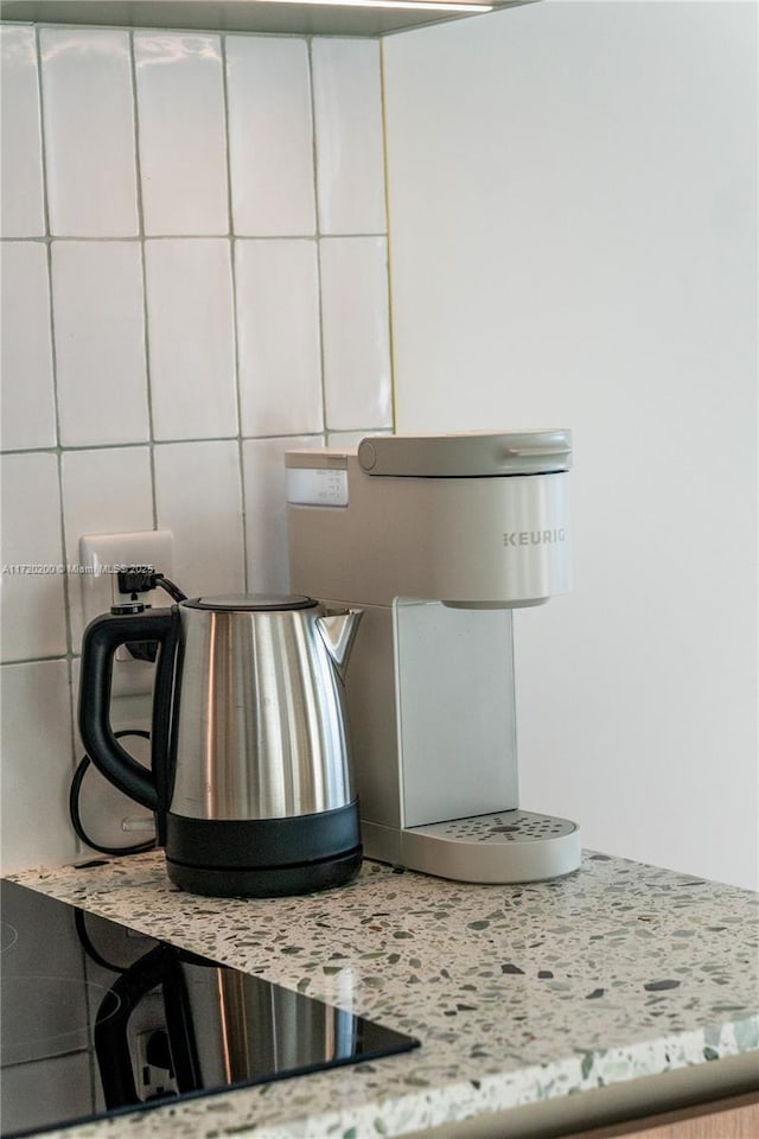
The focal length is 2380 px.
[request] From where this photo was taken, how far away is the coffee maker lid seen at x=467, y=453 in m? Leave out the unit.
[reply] 1.61
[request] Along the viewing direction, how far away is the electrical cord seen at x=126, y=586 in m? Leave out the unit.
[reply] 1.74
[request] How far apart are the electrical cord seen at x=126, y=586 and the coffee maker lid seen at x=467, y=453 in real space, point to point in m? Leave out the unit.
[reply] 0.29
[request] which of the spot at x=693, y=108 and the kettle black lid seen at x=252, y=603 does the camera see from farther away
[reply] spot at x=693, y=108
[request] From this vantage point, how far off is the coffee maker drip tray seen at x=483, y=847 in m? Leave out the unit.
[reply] 1.64
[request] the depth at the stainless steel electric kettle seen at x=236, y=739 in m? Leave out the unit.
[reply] 1.63
